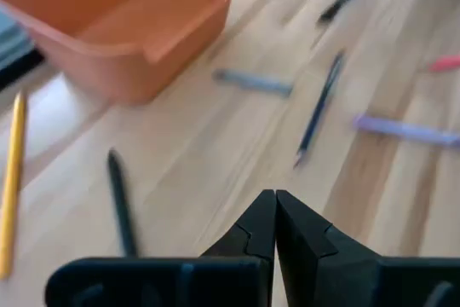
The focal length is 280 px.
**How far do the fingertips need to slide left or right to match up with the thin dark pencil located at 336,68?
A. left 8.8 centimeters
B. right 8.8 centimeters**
B

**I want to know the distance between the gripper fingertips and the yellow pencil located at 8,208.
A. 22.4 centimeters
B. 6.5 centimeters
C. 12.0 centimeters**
A

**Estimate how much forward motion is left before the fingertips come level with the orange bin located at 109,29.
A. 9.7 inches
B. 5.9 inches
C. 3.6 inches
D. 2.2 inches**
A

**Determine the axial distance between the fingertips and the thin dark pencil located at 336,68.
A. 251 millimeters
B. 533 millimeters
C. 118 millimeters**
A

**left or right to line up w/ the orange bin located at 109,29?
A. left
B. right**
A

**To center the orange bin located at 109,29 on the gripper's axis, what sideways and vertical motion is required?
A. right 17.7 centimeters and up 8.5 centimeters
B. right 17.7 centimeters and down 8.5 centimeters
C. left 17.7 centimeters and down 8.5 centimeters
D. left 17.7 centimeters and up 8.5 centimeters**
D

